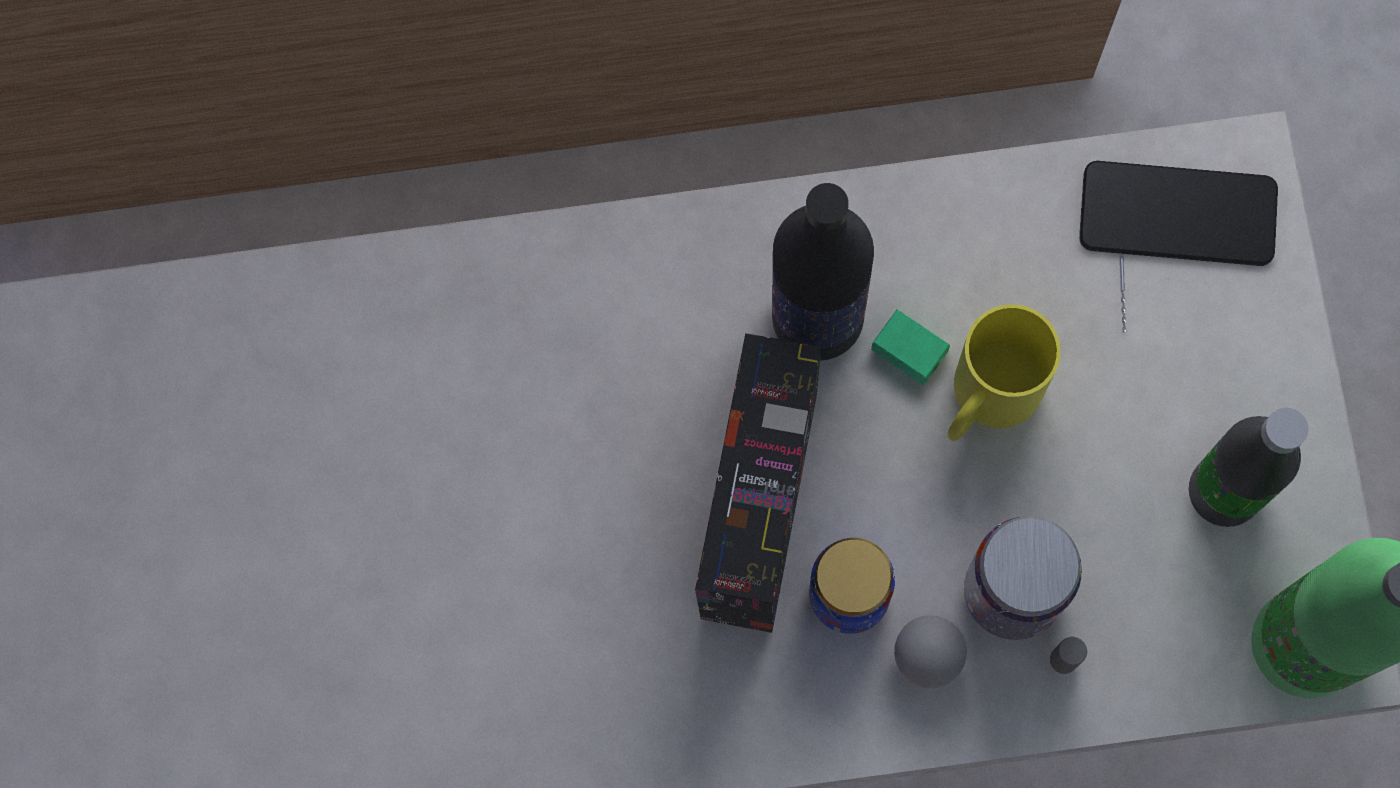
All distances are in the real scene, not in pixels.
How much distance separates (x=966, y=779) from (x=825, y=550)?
95.6 centimetres

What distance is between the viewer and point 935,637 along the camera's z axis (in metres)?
1.83

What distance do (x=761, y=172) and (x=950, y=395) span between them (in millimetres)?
978

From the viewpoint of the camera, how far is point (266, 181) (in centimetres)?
284.8

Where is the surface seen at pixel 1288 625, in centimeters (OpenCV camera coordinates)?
(43.5, 17.1, 174.6)

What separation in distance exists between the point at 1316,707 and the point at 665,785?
20.37 inches

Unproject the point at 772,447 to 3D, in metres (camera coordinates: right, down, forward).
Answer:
(0.054, 0.040, 1.762)

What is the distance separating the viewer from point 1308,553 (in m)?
1.89

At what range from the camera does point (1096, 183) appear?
1.96 metres

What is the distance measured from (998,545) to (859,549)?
108 millimetres

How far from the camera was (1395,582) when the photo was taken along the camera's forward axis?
5.166 ft

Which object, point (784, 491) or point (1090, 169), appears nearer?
point (784, 491)

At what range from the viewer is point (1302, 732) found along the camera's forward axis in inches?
105.89

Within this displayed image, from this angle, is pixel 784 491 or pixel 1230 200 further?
pixel 1230 200

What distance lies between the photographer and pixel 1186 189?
6.424ft

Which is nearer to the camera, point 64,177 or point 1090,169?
point 1090,169

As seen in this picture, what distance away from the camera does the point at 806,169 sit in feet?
9.39

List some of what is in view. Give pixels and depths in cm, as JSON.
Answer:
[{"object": "block", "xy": [910, 347], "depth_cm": 191.6}, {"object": "bottle", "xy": [1248, 467], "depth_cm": 174.5}]
